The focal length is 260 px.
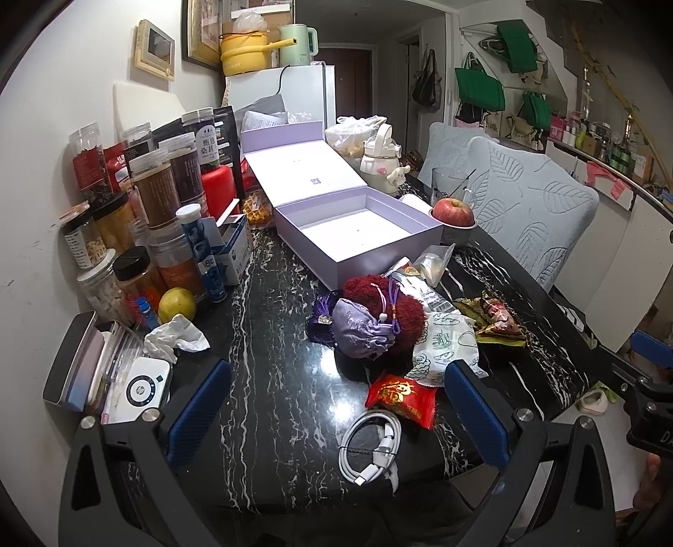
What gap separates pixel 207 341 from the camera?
0.975ft

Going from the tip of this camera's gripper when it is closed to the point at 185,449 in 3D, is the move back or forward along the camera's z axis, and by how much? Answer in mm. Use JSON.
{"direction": "back", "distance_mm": 71}

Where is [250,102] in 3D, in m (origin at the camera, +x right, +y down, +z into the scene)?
(-0.387, -0.828, 0.914)

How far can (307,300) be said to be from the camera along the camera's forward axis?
35.4 cm

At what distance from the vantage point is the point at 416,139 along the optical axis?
2.521 meters

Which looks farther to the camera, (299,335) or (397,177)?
(397,177)

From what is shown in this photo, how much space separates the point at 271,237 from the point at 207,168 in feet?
0.613

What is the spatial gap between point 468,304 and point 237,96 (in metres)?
1.220

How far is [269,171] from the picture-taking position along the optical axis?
51.4 centimetres

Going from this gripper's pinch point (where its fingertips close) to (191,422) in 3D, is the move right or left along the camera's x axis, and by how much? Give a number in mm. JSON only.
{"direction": "left", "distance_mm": 48}

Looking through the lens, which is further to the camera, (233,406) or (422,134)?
(422,134)

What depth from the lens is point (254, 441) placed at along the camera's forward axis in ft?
0.670

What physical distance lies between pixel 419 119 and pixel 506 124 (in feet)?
3.010

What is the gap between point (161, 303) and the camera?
0.281 meters

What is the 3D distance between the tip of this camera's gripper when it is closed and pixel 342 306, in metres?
0.129

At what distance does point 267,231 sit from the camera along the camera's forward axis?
515mm

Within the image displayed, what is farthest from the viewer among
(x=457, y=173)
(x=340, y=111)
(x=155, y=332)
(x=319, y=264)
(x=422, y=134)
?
(x=340, y=111)

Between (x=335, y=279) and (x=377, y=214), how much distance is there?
0.898 feet

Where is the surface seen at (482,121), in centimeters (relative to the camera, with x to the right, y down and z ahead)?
(119.9, -133.1, 154.1)

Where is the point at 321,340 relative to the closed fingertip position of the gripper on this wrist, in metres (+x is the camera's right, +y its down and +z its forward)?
(-0.015, 0.030, 0.168)

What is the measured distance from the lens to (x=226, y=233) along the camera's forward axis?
1.224ft

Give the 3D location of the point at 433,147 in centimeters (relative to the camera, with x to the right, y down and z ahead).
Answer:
(45.5, -63.2, 100.9)

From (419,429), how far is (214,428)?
203 millimetres

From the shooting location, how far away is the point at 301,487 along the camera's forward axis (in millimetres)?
171

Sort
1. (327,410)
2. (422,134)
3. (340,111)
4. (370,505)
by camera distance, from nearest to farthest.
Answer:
(370,505) < (327,410) < (422,134) < (340,111)

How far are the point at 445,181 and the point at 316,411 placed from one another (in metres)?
0.491

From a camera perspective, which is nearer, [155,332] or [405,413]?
[405,413]
